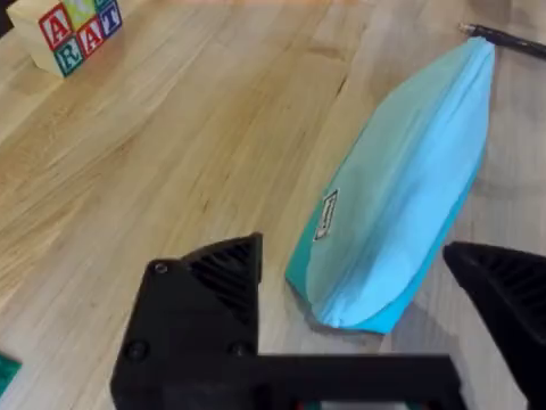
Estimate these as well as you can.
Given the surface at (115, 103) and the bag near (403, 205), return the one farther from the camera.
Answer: My answer is the surface at (115, 103).
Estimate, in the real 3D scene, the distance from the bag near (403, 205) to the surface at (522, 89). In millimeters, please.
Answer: 275 mm
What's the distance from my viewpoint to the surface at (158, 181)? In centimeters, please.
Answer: Estimated at 31.7 cm.
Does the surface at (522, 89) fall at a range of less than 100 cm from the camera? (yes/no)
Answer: Yes.
